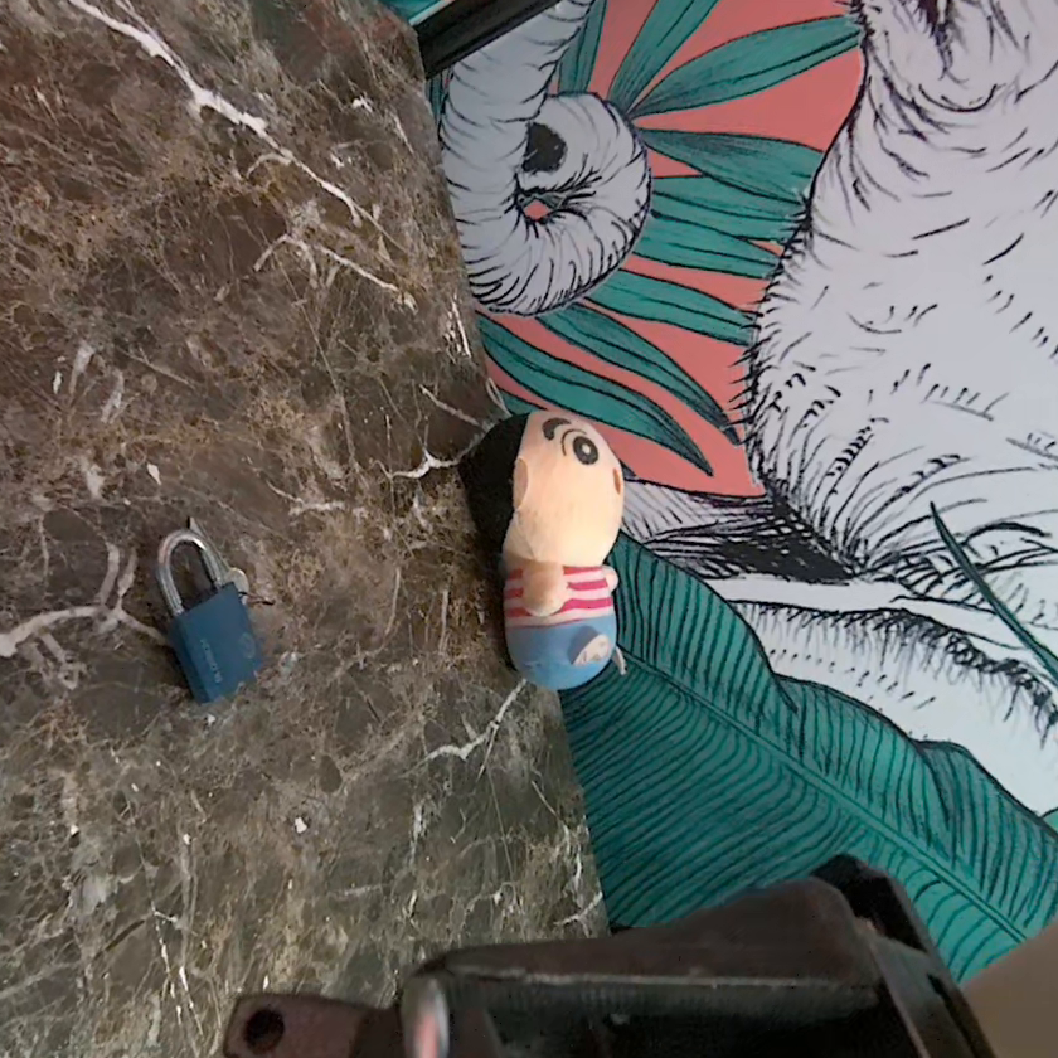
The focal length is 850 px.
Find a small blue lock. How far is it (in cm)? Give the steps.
Pixel: (213, 640)
Edges: (180, 529), (229, 693)
Apparent size = √((229 - 180)² + (693 - 529)²) = 171 px
Real size ≈ 6.5 cm
Distance = focal length × real size / apparent size = 850 × 6.5 / 171 = 32.3 cm
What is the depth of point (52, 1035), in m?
0.266
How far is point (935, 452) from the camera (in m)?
0.581
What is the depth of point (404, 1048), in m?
0.085
